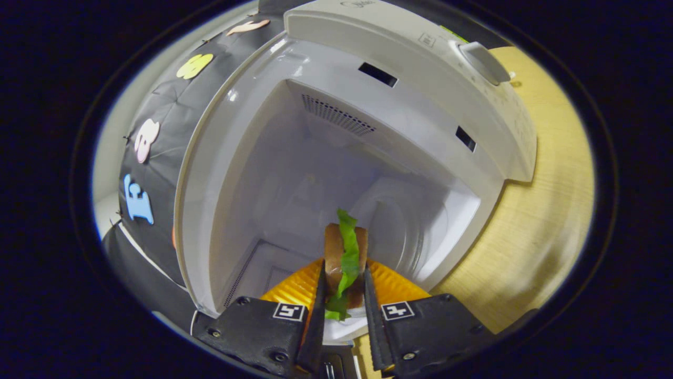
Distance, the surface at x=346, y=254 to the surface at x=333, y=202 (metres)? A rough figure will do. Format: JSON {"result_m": 0.25}
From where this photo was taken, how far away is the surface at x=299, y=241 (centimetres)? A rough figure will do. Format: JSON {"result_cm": 37}
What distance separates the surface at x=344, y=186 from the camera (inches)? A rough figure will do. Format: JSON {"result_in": 14}
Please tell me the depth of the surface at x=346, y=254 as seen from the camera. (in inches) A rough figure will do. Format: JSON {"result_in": 4}
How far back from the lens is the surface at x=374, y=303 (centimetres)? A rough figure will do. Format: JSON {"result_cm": 7}
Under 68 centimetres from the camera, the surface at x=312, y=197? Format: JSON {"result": true}
